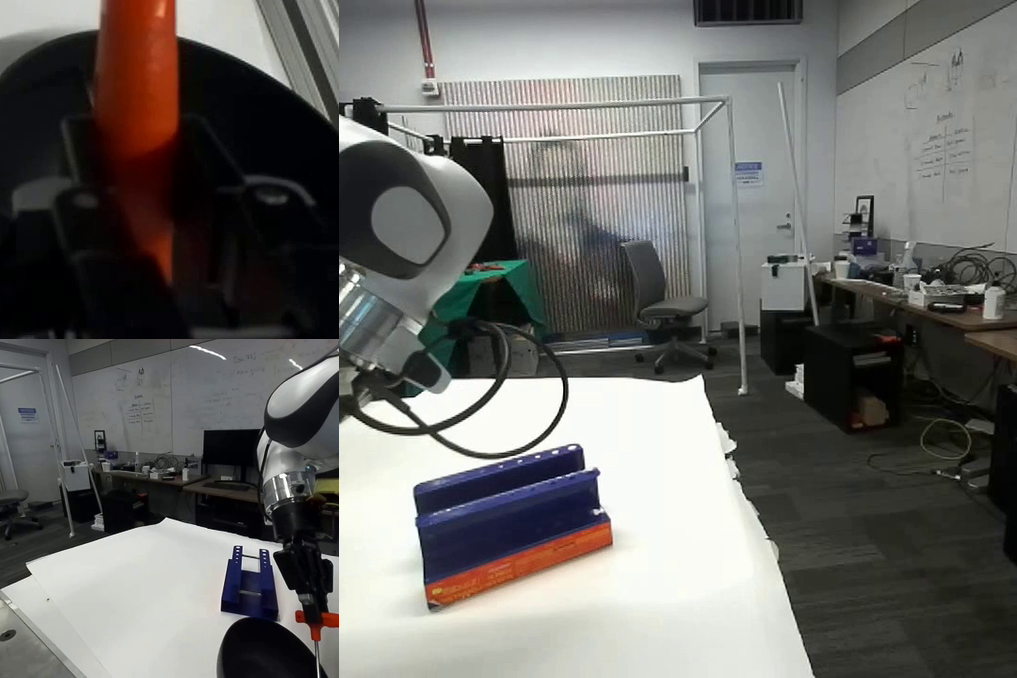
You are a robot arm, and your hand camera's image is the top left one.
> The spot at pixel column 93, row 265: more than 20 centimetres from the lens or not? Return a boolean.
false
